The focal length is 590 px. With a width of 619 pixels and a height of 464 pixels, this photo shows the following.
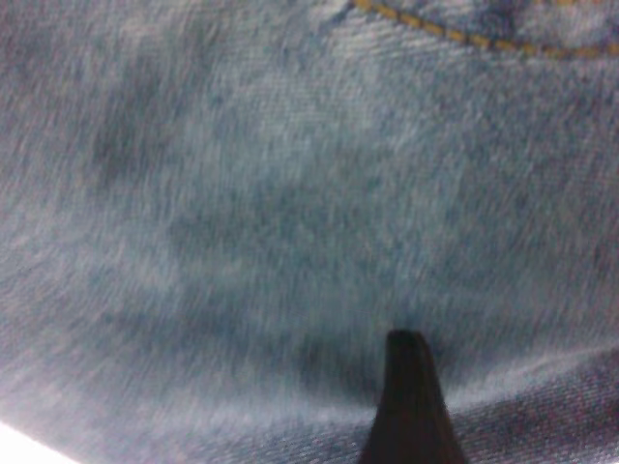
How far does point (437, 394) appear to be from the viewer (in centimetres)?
10.0

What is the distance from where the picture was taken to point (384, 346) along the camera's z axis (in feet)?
0.410

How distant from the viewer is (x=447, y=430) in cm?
9.0
